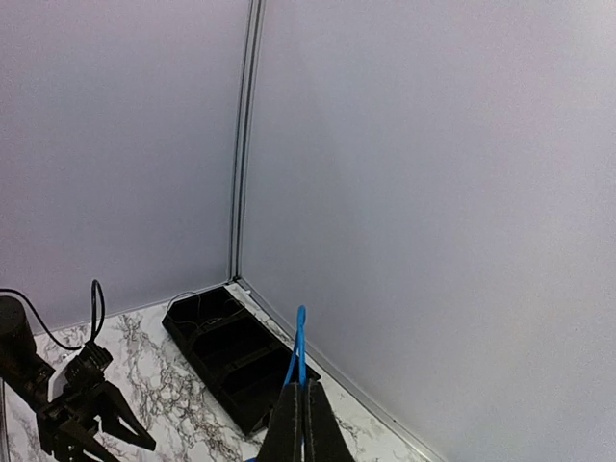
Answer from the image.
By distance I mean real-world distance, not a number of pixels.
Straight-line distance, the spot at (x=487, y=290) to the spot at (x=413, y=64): 36.3 cm.
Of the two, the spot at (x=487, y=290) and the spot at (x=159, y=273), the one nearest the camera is the spot at (x=487, y=290).
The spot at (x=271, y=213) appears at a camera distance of 83.9 cm.
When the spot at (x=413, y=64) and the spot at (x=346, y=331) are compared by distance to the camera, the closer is the spot at (x=413, y=64).
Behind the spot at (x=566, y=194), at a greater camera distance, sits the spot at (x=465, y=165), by 11.0 cm.
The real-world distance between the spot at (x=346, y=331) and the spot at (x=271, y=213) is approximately 34.7 cm.
